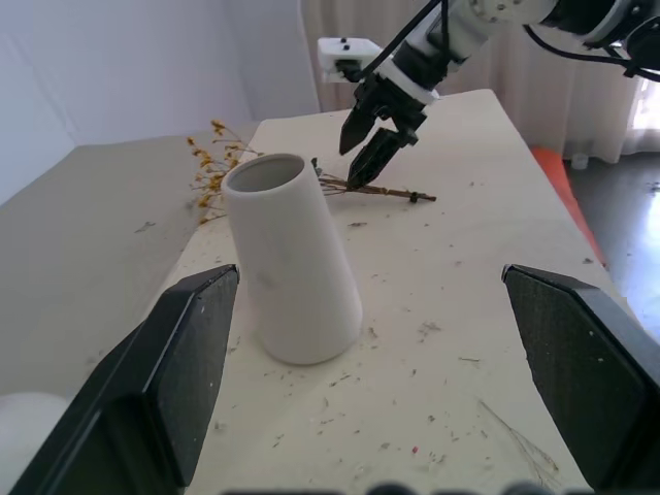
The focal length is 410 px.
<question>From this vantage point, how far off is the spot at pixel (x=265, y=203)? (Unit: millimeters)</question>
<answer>229</answer>
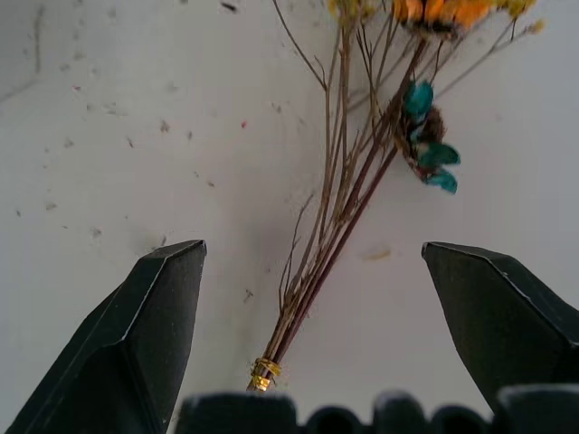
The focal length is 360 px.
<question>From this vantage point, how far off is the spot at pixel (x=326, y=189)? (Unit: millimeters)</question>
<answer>166</answer>
